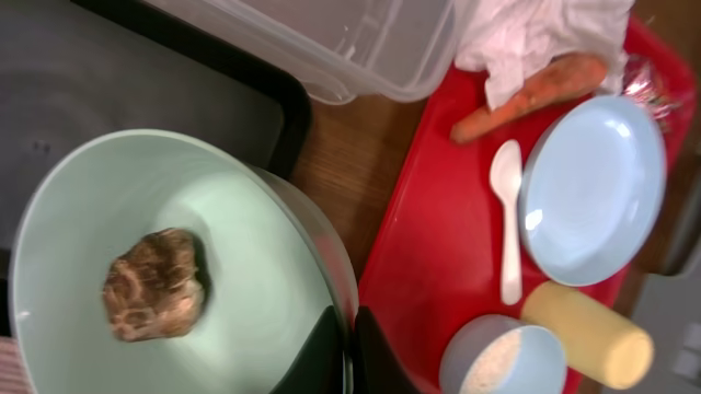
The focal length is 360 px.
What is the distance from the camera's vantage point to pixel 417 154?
0.941 feet

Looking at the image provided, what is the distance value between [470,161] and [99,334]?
275mm

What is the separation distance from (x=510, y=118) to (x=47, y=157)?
12.51 inches

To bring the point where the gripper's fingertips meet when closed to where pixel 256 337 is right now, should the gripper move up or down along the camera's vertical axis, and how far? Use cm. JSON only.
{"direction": "down", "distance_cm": 2.1}

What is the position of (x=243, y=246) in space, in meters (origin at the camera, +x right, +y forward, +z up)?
(-0.040, 0.134, -0.019)

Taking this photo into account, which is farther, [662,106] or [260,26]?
[662,106]

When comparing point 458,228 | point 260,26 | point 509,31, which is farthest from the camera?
point 458,228

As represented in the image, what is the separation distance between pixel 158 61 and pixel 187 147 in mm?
145

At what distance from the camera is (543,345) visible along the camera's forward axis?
327mm

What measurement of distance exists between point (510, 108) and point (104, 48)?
0.281 metres

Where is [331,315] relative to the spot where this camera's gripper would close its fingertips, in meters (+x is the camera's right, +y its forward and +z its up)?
(-0.004, -0.012, 0.006)

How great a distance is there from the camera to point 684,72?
14.11 inches

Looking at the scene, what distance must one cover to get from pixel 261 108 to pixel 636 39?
14.08 inches

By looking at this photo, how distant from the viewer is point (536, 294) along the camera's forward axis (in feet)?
1.147

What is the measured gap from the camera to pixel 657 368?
1.281ft

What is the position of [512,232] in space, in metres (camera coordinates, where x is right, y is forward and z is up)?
(0.145, 0.319, -0.032)

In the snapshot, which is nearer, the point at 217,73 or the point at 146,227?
the point at 146,227

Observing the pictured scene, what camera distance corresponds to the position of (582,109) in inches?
12.78

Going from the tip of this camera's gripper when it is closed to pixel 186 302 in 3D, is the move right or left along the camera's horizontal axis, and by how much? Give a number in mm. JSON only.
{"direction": "left", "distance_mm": 59}

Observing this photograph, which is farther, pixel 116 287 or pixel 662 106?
pixel 662 106

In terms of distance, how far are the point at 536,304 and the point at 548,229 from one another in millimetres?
75

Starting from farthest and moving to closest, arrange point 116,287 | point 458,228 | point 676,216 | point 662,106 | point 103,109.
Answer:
1. point 676,216
2. point 662,106
3. point 458,228
4. point 103,109
5. point 116,287

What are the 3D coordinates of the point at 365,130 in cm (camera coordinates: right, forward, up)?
(1.1, 27.1, 5.1)

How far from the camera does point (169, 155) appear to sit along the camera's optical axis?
4.45 inches

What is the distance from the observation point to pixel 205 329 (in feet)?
0.454

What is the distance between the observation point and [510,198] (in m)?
0.311

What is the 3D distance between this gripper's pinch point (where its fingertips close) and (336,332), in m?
0.019
